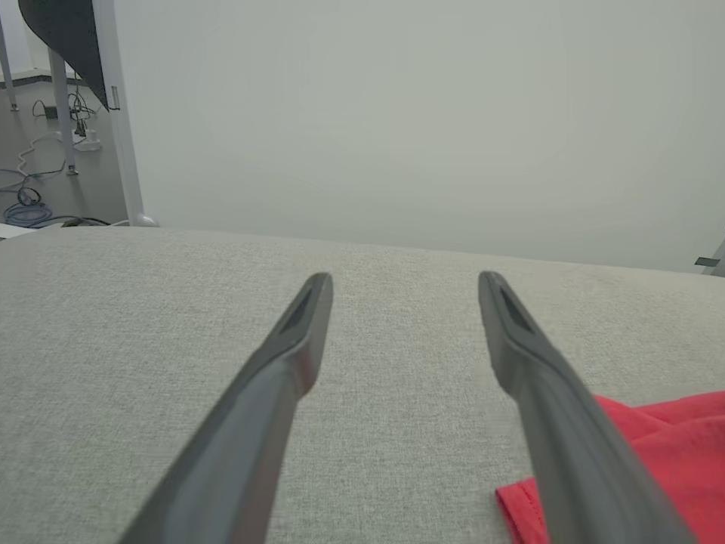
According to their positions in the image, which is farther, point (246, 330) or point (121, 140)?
point (121, 140)

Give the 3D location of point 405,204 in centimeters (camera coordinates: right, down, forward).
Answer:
(7.9, -12.5, 66.9)

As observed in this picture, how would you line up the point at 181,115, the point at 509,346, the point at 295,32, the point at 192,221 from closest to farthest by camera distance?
the point at 509,346 → the point at 295,32 → the point at 181,115 → the point at 192,221

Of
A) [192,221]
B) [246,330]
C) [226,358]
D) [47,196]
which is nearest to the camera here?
[226,358]

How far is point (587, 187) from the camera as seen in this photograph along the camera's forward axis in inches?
25.81

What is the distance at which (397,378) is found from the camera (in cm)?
26.2

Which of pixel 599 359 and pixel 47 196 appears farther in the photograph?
pixel 47 196

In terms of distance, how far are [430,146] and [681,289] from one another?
42.1 centimetres

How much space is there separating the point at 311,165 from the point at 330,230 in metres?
0.13

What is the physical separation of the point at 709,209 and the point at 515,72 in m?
0.53

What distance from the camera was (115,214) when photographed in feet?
3.82

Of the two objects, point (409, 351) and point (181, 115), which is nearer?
point (409, 351)

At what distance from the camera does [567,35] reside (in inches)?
20.35

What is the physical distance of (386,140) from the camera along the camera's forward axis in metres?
0.61

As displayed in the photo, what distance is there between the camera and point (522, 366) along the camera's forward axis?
7.6 cm

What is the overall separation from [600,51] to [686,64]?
161mm

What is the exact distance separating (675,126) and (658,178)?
0.321ft

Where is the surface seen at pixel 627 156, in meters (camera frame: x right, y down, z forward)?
(0.483, -0.212, 0.623)

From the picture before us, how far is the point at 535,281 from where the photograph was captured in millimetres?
409

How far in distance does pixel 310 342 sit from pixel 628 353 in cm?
34.3

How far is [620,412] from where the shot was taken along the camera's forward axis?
0.25 meters

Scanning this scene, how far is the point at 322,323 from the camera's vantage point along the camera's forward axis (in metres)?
0.09

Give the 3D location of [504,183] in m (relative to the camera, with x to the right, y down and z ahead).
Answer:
(0.260, -0.163, 0.649)
